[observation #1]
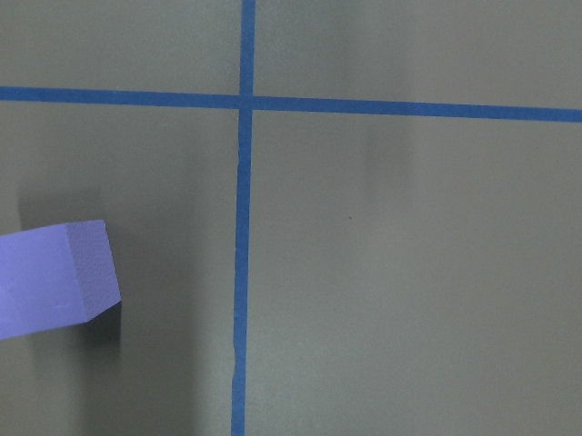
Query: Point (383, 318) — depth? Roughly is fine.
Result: Close to 323 mm.
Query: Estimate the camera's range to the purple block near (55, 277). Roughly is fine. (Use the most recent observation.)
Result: The camera is 249 mm from the purple block near (55, 277).
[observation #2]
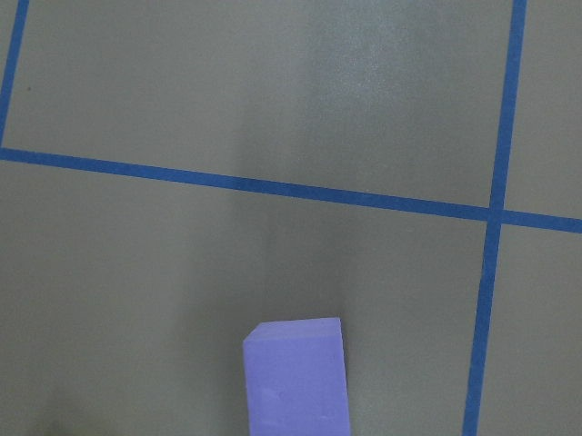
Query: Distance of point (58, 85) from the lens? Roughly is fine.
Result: Somewhere near 344 mm.
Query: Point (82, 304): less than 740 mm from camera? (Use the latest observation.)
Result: yes
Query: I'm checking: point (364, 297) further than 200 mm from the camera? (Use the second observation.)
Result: yes
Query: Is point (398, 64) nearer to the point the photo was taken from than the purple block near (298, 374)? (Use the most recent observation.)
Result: no
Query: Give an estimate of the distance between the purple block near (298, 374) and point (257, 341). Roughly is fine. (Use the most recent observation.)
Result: Roughly 31 mm in a straight line.
